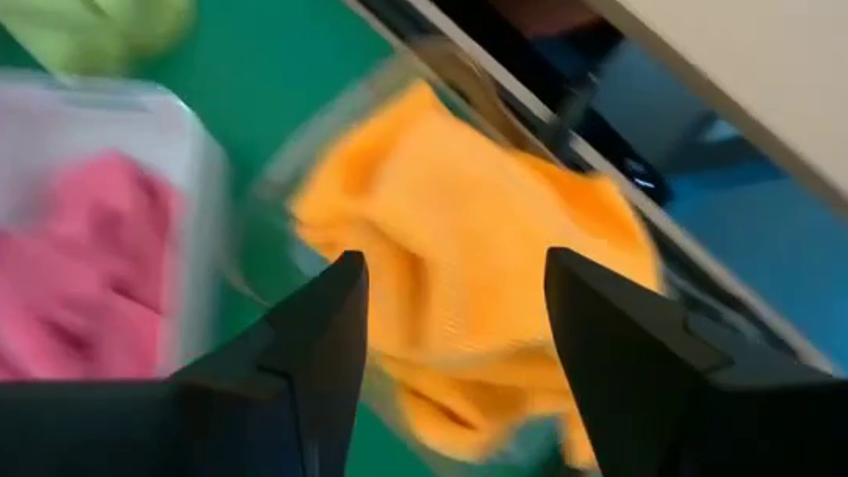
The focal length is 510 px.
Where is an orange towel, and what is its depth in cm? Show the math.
Position in the image: (454, 208)
Opposite edges: (400, 410), (535, 158)
Size in the image = √((535 − 400)² + (410 − 158)²) = 286 px
Physical size ≈ 15.8 cm
Distance from the camera = focal length × physical size / size in the image = 510 × 15.8 / 286 = 28.2 cm
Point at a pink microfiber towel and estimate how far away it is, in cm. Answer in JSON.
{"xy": [60, 288], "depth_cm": 28.3}
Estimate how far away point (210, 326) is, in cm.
34.7
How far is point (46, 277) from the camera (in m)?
0.281
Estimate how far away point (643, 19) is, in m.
0.359
